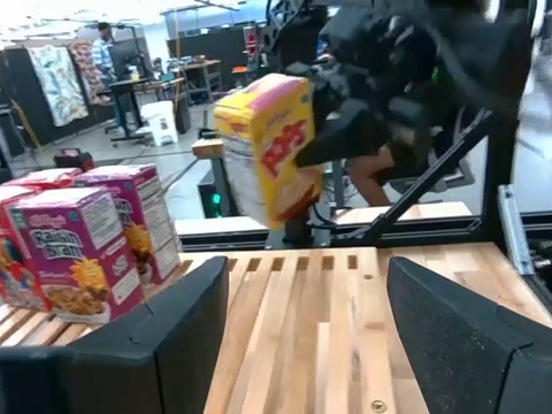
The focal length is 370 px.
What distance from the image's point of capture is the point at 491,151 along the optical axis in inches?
25.02

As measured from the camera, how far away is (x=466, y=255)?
665 millimetres

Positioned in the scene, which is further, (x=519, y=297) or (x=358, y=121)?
(x=519, y=297)

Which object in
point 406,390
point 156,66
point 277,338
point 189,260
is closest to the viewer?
point 406,390

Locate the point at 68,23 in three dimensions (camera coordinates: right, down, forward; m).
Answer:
(-2.522, -2.229, 4.522)

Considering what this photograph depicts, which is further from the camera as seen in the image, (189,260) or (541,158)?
(541,158)

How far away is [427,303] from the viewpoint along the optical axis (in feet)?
0.27

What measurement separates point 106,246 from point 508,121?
0.63 m

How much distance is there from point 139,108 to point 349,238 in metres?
5.04

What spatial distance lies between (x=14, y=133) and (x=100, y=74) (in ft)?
4.17

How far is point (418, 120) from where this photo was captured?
0.996ft

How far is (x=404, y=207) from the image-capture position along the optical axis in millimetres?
698

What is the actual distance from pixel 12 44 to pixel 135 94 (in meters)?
1.41

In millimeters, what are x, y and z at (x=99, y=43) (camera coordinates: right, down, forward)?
(-2225, -2067, 4696)

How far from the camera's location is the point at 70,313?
0.35 meters

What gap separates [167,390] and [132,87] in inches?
218.11

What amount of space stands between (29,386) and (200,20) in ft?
18.23

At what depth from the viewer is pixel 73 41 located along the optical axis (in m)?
4.60

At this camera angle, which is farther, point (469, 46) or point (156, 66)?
point (156, 66)

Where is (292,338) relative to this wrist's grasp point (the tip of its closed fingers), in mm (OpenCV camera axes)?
(2, 87, 193)

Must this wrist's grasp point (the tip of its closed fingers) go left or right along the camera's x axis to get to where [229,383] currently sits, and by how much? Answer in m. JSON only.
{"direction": "left", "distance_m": 0.045}

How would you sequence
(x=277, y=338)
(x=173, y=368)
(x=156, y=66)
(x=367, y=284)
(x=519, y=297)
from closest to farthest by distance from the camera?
(x=173, y=368), (x=277, y=338), (x=367, y=284), (x=519, y=297), (x=156, y=66)

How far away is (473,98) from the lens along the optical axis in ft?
1.07

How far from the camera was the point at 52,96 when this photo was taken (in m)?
4.46

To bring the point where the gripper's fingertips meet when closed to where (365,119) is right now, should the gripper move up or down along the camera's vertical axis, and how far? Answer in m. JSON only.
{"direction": "up", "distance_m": 0.099}

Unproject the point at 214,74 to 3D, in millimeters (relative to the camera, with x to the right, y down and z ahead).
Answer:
(-844, -1825, 5130)

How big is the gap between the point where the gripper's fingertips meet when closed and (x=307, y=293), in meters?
0.25
